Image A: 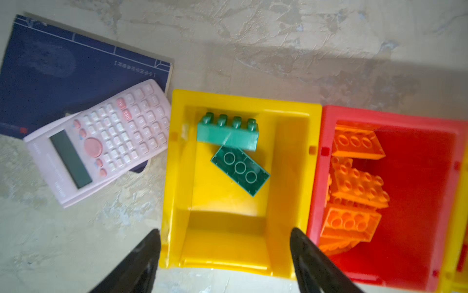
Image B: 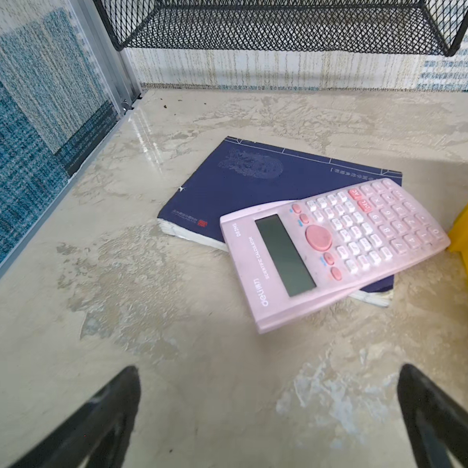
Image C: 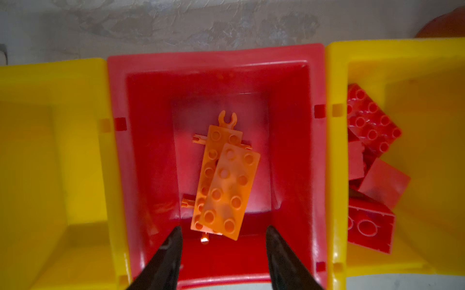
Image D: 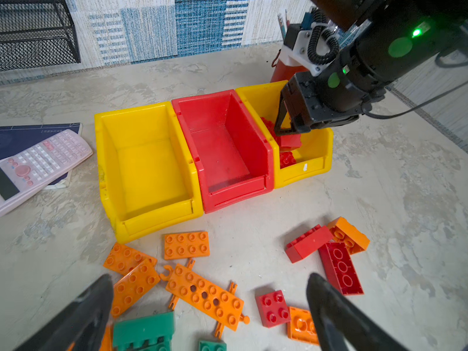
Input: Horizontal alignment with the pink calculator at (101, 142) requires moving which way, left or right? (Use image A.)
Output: left
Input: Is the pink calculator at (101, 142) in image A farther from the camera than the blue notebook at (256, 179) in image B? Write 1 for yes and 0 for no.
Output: 0
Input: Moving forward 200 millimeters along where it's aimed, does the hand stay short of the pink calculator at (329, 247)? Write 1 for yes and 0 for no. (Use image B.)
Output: 0
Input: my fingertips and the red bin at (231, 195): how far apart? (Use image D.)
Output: 206 millimeters
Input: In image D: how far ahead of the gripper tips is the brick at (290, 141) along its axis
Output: 272 millimeters
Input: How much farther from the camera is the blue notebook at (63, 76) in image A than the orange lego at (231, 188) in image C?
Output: 56 millimeters
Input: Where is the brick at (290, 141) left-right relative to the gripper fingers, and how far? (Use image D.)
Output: 149 millimeters right
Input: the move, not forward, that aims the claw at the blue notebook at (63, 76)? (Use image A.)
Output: 188 millimeters left; 66 millimeters up
